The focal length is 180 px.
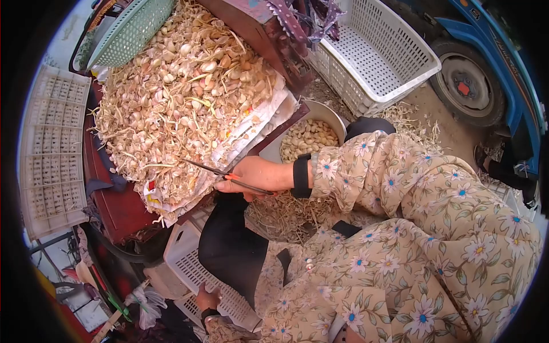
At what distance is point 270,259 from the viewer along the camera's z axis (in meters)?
0.393

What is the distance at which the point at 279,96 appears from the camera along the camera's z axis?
0.303m

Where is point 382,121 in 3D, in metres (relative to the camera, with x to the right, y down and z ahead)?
(0.178, -0.098, 0.273)

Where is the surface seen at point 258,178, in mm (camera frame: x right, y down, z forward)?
(-40, 6, 268)

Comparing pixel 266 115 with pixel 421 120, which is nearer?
pixel 266 115

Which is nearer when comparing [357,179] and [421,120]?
[357,179]

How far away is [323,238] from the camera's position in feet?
1.038

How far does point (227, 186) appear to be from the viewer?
0.278m

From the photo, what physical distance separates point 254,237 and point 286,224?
0.274m

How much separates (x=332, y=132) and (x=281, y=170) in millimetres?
395

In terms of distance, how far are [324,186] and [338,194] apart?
2.4cm

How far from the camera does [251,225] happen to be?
2.555ft

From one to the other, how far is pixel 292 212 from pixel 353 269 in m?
0.544

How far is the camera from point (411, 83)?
0.373 meters

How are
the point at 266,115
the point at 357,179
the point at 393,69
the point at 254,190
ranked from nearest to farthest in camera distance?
the point at 357,179, the point at 254,190, the point at 266,115, the point at 393,69

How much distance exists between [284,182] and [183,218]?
380 millimetres

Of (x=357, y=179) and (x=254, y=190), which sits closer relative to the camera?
(x=357, y=179)

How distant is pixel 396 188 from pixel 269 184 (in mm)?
180

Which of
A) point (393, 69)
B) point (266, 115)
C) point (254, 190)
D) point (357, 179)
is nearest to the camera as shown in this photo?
point (357, 179)

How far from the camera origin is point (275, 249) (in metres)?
0.406

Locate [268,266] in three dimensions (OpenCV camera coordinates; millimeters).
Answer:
(-40, 221, 381)

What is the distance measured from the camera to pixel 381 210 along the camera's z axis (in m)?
0.245

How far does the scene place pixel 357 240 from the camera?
217mm
